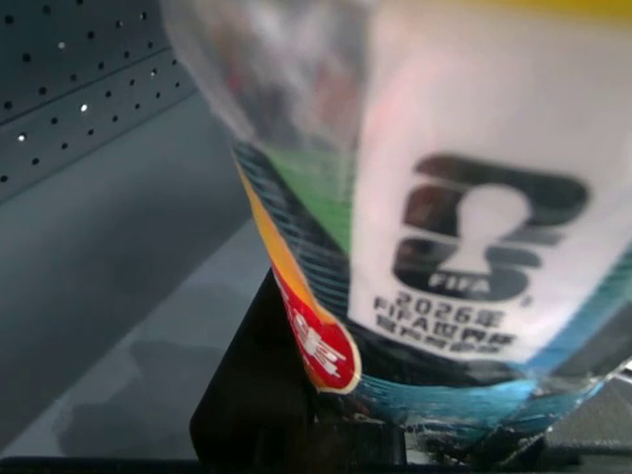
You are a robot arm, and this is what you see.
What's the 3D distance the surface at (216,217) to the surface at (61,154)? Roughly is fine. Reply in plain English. Close to 13 cm.
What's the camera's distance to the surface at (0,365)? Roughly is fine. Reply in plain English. The surface at (0,365) sits about 27 cm away.
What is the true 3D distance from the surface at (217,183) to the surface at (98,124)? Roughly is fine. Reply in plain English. 11 cm or so.
